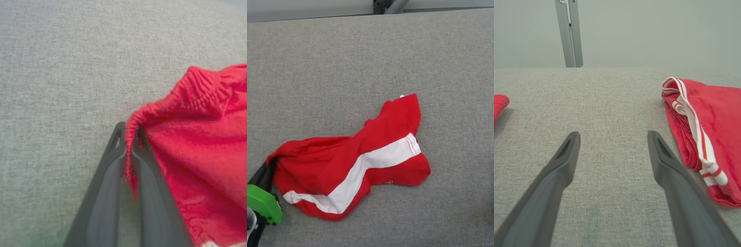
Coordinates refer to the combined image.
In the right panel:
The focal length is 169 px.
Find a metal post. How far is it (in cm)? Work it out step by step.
Pixel: (566, 33)
Edges: (560, 34), (580, 32)
Size in the image = √((580 - 560)² + (34 - 32)²) = 20 px
True size ≈ 7.4 cm
Depth = focal length · true size / size in the image = 169 · 7.4 / 20 = 62.5 cm
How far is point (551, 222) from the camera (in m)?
0.066
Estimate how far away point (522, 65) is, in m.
0.710
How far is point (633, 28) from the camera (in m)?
0.635
